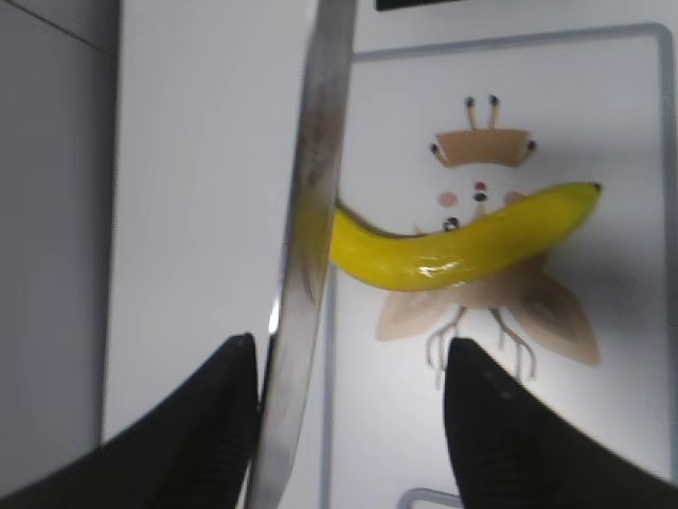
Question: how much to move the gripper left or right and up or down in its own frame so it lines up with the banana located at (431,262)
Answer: right 52 mm, down 52 mm

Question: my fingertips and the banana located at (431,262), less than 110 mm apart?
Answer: no

